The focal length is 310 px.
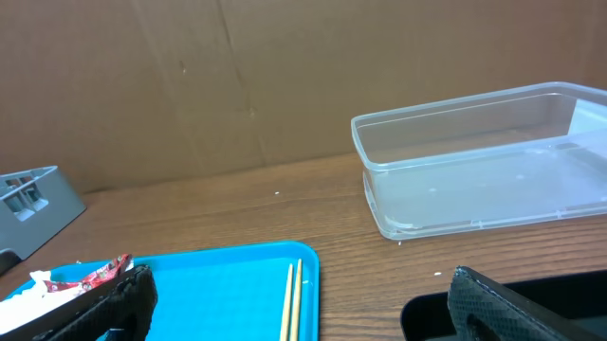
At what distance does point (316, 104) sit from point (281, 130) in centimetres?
8.8

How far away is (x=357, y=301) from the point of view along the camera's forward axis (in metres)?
0.31

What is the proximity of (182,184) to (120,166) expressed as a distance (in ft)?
0.51

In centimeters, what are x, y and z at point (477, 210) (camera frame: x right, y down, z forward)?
(20.7, 4.9, 35.9)

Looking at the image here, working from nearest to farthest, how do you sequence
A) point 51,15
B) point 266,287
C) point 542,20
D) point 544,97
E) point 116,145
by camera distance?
point 266,287
point 544,97
point 542,20
point 51,15
point 116,145

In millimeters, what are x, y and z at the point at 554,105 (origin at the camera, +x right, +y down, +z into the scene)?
(382, -96, 458)

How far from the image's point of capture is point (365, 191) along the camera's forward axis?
19.16 inches

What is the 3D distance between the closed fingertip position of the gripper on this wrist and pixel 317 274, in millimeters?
247

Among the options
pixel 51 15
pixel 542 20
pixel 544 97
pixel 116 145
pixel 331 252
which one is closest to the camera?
pixel 331 252

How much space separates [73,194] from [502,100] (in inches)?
31.86

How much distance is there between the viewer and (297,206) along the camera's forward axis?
1.603 feet

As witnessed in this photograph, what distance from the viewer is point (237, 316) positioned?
31.5 centimetres

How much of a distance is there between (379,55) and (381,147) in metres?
0.17

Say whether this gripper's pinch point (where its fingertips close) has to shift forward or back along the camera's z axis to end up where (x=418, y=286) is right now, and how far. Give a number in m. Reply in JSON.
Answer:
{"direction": "forward", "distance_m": 0.212}

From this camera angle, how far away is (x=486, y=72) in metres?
0.55

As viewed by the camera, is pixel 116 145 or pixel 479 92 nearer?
pixel 479 92

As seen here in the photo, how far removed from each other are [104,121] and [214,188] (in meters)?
0.28

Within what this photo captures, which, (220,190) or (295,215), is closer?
(295,215)

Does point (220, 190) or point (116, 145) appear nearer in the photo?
point (220, 190)

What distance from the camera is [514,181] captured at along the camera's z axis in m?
0.33

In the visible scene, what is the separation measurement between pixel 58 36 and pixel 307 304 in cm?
64.5

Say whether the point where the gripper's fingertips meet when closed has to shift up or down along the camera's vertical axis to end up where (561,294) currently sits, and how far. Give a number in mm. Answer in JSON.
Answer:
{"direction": "down", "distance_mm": 61}

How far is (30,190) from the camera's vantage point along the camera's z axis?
1.818 feet

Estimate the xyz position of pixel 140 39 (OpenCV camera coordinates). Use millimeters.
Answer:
(-290, -236, 554)

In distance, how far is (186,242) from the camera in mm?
459

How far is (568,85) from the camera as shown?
435 mm

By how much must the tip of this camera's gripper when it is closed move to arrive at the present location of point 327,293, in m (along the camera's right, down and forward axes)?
(0.029, 0.096, 0.229)
